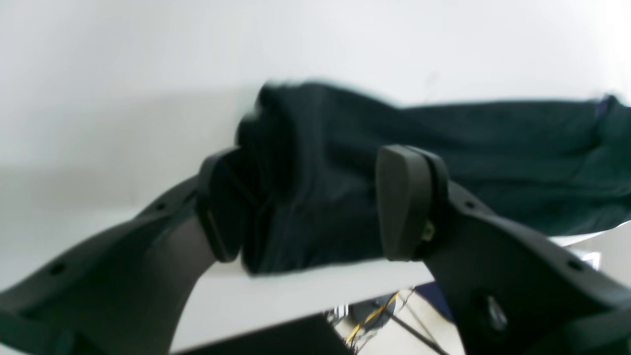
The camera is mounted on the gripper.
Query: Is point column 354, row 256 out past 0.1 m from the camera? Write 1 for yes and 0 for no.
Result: 1
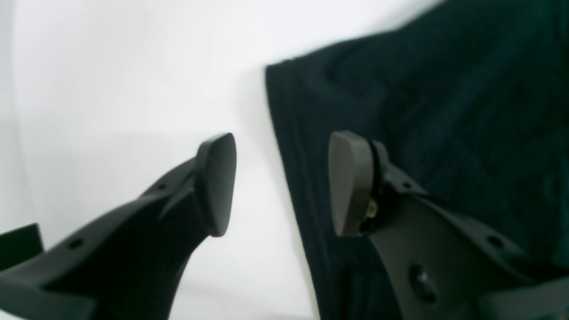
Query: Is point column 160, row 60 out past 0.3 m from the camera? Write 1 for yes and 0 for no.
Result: 0
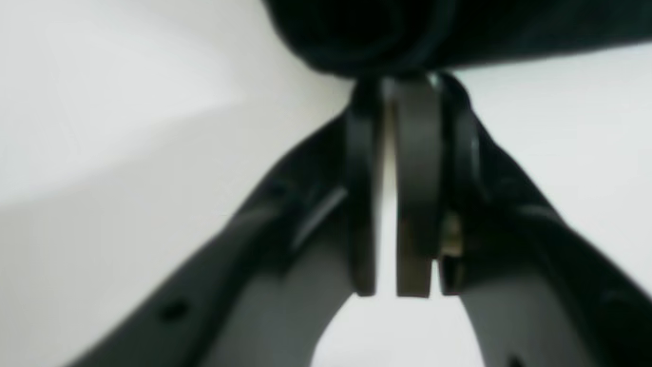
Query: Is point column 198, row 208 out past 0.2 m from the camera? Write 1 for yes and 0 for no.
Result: 0
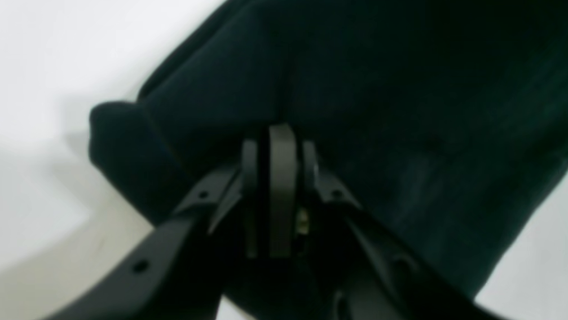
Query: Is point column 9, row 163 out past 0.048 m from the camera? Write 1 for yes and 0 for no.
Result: 1
